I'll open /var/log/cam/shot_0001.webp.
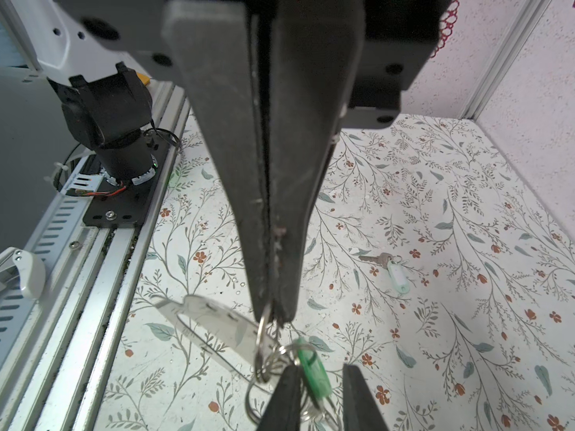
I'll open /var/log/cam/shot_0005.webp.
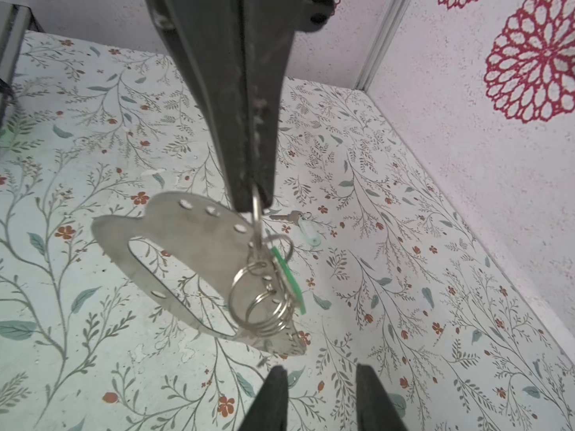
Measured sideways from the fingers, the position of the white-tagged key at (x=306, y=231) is 19 millimetres to the left.
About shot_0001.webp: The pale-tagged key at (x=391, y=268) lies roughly 308 millimetres from the fingertips.
